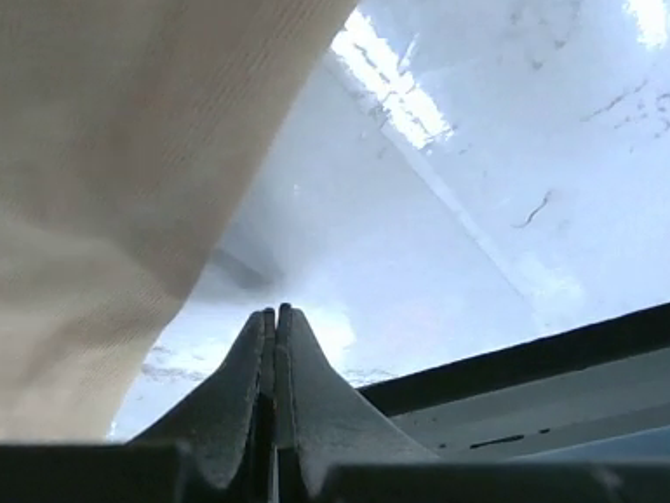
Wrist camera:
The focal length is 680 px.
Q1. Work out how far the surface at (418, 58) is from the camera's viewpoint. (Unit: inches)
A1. 3.7 in

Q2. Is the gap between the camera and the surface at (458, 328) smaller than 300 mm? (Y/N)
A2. Y

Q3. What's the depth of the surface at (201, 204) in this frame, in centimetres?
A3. 11.0 cm

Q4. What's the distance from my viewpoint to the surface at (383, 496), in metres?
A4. 0.033 m

